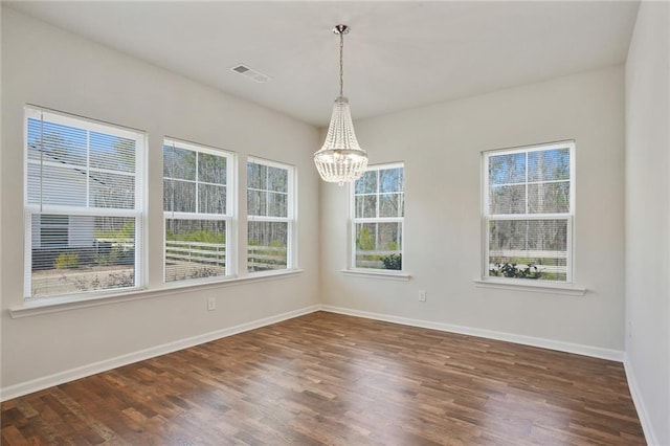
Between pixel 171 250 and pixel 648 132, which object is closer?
pixel 648 132

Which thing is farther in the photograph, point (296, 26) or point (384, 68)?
point (384, 68)

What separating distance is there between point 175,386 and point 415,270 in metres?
2.99

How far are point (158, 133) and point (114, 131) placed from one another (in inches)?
14.9

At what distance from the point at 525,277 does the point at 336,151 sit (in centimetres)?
265

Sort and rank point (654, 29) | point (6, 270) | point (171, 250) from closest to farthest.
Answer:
1. point (654, 29)
2. point (6, 270)
3. point (171, 250)

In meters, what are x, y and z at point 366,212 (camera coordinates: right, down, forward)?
(0.45, -0.16, 5.19)

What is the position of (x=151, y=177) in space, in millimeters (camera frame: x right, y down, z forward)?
(-1752, -434, 3494)

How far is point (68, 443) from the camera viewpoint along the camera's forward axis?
207 cm

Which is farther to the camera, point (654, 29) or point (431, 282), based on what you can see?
point (431, 282)

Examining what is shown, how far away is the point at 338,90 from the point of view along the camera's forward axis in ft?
13.4

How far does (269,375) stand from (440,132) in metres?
3.33

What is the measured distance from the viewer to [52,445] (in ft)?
6.72

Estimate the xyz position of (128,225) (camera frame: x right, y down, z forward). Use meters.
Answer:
(-1.91, 0.02, 3.38)

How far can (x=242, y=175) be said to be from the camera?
439 centimetres

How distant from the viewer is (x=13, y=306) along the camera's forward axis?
263 cm

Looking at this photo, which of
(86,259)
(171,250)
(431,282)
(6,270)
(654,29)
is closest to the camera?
(654,29)

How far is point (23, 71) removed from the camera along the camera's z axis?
2.70 meters

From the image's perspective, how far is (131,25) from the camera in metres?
2.83

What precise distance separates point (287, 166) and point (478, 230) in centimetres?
265

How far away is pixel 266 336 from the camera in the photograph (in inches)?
164

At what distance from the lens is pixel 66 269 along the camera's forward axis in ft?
9.78

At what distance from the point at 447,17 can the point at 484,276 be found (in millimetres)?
2789
